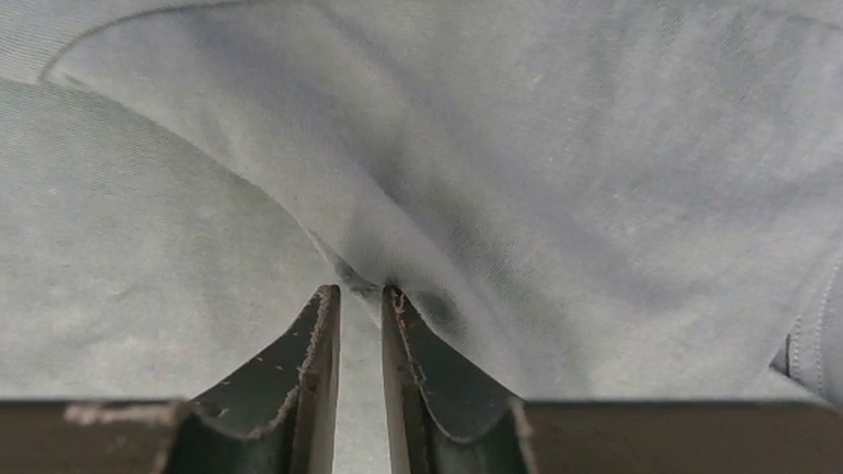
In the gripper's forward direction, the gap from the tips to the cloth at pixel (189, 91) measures 1.2 inches.
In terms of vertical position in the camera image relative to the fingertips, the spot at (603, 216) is further up.
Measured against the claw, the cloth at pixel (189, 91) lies left.
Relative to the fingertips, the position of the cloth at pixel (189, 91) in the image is higher.
